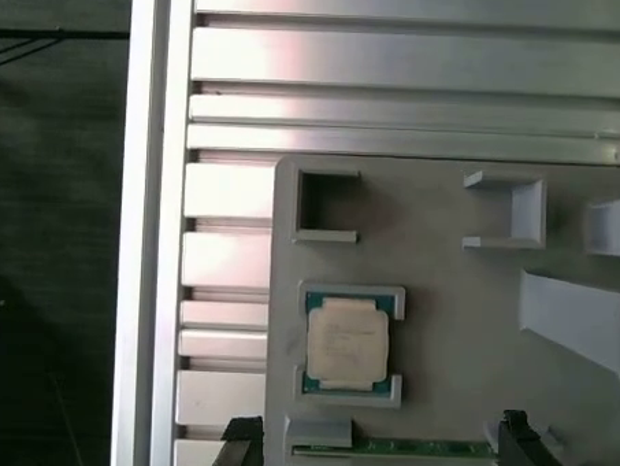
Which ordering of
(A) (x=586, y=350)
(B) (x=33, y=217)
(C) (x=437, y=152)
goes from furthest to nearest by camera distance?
(B) (x=33, y=217), (C) (x=437, y=152), (A) (x=586, y=350)

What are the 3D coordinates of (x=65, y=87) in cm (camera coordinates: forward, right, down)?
(121.2, -53.4, -32.0)

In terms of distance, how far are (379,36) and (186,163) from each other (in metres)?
0.134

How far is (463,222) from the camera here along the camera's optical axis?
0.987 feet

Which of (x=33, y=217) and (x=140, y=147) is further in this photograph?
(x=33, y=217)

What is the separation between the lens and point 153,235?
1.066ft

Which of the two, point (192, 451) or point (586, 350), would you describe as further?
point (192, 451)

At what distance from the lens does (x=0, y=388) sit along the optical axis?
3.948 ft

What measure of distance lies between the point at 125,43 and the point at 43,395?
77.6 centimetres

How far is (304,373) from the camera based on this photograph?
0.971 feet

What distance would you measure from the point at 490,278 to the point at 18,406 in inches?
47.35

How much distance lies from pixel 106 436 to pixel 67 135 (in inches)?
25.67

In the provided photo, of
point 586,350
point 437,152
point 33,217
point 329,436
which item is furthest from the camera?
point 33,217

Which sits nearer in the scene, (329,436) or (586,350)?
(586,350)

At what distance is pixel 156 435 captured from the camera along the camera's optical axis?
0.320m

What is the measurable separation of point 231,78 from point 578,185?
208 mm

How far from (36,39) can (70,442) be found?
2.717ft

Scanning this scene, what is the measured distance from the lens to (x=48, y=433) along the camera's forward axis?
3.927 feet

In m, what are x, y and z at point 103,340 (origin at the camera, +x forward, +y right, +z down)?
(1.192, -0.438, 0.228)

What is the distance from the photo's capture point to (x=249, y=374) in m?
0.316

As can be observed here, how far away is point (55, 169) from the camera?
1210 millimetres

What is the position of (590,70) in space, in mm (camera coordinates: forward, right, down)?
(302, 163, -94)

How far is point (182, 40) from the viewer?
31.9 cm
